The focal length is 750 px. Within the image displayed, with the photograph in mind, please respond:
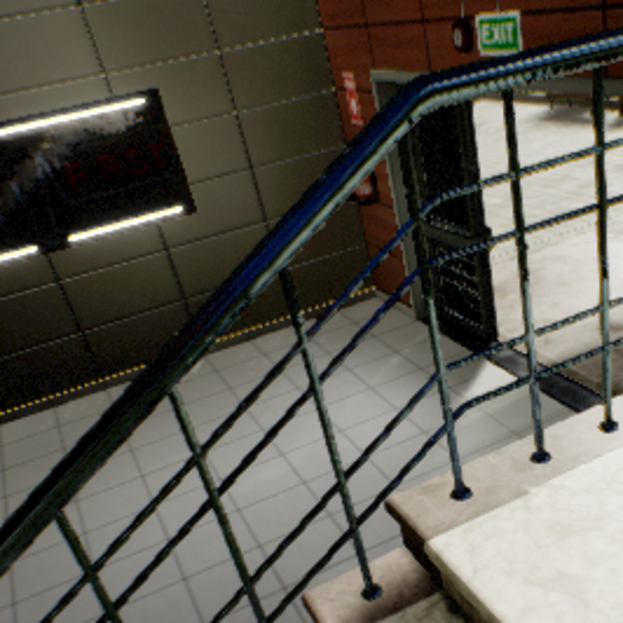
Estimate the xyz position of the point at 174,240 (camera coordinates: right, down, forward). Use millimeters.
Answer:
(-1236, -591, 7718)

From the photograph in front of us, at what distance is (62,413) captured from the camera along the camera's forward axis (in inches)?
296

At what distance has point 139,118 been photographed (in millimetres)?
7335

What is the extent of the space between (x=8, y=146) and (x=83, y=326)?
1.60 meters

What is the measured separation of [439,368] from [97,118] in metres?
6.08

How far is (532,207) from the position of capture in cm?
1266

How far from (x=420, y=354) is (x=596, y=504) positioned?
17.1 ft

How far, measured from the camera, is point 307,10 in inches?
301

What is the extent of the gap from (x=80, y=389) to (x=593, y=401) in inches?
193

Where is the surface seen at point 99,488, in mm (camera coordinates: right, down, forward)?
(-1616, 1409, 5984)

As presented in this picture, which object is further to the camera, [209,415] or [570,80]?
[209,415]

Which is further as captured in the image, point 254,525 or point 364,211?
point 364,211

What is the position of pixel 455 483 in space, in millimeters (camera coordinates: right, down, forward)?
(372, 444, 1860)

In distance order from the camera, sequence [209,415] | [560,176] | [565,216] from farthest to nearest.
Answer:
[560,176]
[209,415]
[565,216]

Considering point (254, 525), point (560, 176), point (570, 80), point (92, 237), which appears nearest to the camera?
point (570, 80)

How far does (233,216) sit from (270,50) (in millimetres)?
1506

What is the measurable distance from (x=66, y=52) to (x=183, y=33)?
972 mm

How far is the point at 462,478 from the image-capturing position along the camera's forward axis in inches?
76.5

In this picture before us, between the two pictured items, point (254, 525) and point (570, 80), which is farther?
point (254, 525)

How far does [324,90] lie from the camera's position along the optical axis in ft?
25.8

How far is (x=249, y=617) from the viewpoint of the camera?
4153 mm

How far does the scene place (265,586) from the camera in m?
4.37

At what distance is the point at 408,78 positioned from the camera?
20.8ft
